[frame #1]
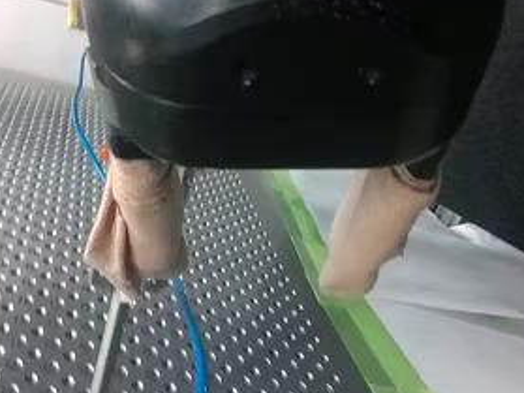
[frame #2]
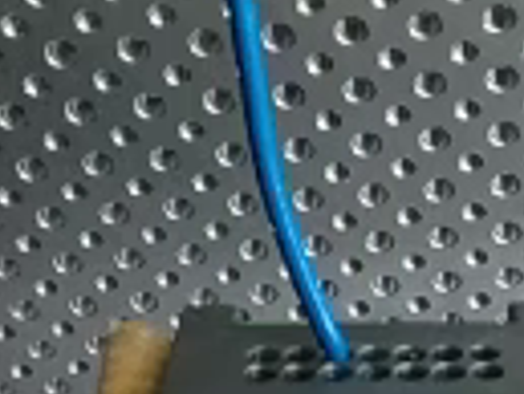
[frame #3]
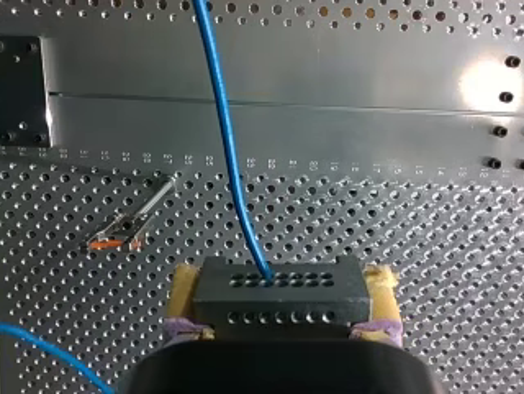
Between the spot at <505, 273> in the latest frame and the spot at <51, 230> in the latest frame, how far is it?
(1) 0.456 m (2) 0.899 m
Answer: 1
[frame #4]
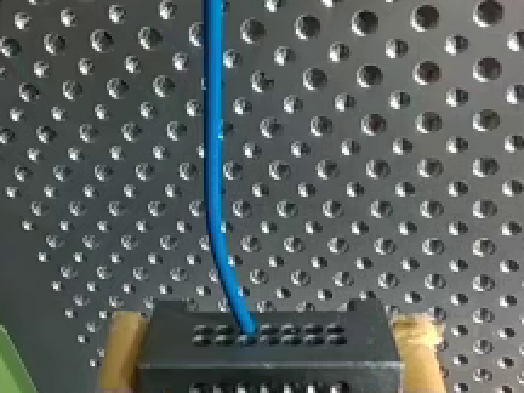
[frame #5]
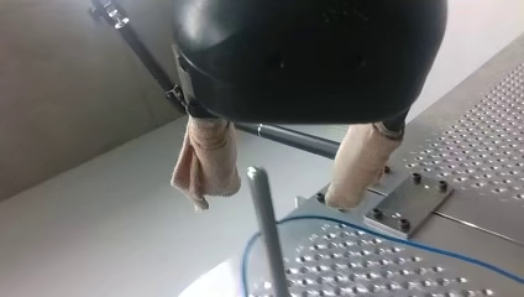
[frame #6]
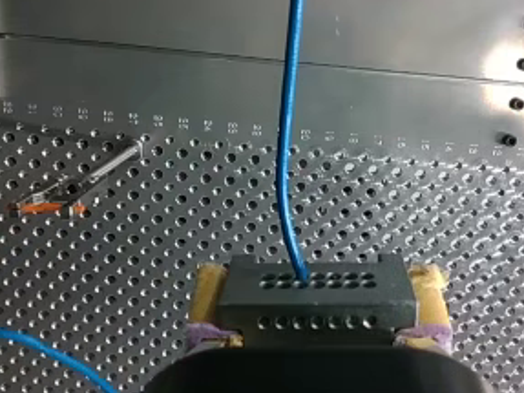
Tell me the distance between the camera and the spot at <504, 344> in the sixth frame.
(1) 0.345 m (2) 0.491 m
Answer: 2
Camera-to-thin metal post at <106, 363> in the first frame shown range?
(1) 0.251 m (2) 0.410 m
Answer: 1
